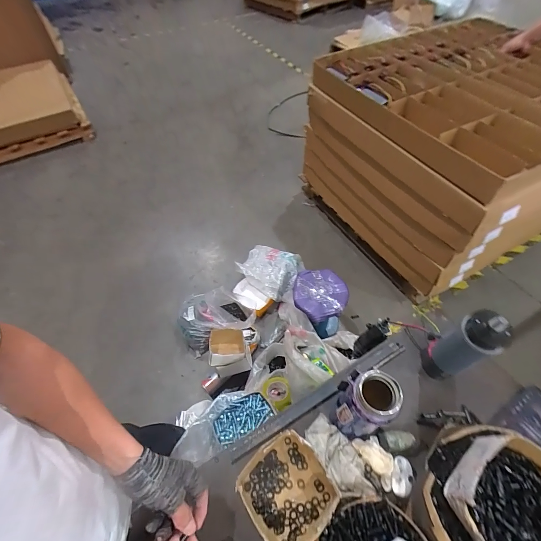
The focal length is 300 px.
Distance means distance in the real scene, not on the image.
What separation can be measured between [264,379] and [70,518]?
941mm

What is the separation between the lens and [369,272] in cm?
160.0

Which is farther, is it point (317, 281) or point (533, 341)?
point (533, 341)

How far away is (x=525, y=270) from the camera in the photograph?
179.1cm

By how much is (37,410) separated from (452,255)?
1.285 metres

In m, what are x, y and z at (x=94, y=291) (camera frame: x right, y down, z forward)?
(-0.994, 0.117, 1.685)

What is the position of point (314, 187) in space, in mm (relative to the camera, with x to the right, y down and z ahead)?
(268, -502, 1814)

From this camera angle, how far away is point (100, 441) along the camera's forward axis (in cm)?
40.0

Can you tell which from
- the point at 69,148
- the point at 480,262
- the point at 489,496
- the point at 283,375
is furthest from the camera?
the point at 69,148

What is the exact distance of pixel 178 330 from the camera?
1.368 m

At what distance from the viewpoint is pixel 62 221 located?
1.811 meters

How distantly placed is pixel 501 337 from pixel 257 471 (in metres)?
0.499

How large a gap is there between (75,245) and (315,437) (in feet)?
5.902

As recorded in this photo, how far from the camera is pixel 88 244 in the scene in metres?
1.788

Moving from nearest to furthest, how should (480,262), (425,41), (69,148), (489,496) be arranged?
(489,496) → (480,262) → (425,41) → (69,148)

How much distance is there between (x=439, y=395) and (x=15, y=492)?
0.713 meters

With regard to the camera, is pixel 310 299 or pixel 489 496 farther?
pixel 310 299

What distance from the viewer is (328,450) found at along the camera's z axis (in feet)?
1.850

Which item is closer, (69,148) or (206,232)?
(206,232)

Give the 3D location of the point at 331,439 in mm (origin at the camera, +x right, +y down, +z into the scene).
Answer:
(116, 321, 568)

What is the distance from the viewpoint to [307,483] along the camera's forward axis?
0.556 meters

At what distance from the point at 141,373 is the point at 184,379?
213mm

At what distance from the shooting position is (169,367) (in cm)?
133.0
